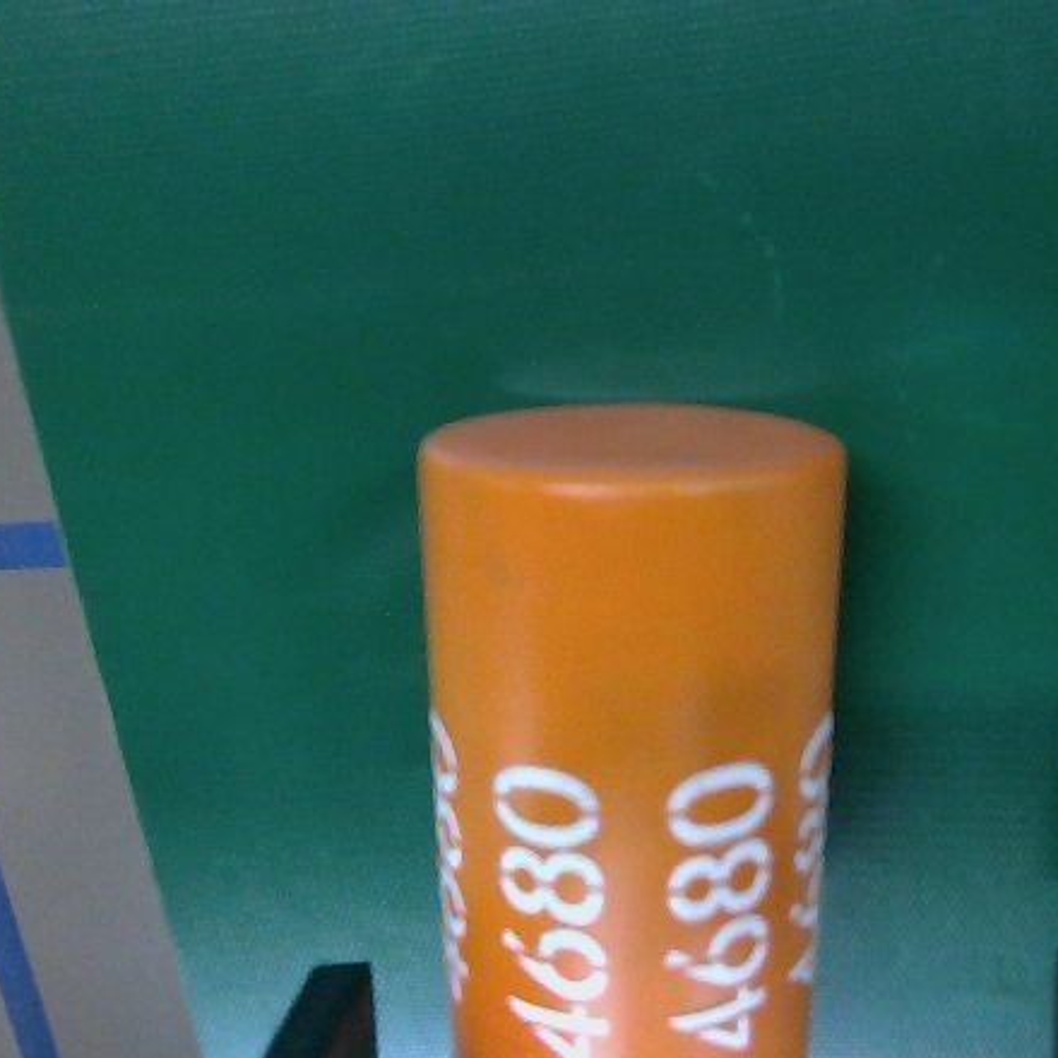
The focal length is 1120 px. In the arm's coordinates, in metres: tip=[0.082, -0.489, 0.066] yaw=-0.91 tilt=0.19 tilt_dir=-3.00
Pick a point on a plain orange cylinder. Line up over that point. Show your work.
Plain orange cylinder: pixel (633, 559)
Spot straight below the gripper: (707, 979)
Error right in the image ≈ -0.006 m
Error up in the image ≈ 0.073 m
Image right, in the arm's axes = (cos(yaw), sin(yaw)) = (cos(-0.91), sin(-0.91)) = (0.614, -0.790)
Image up, in the arm's axes = (-sin(yaw), cos(yaw)) = (0.790, 0.614)
Move = error right × image right + error up × image up = -0.006 × (0.614, -0.790) + 0.073 × (0.790, 0.614) = (0.054, 0.050) m
New position = tip + move = (0.082, -0.489) + (0.054, 0.050) = (0.136, -0.439) m
Length of the move = √(0.054² + 0.050²) = 0.074 m
Lined up before the move (within 0.02 m)? 0.074 ≥ 0.02, so no
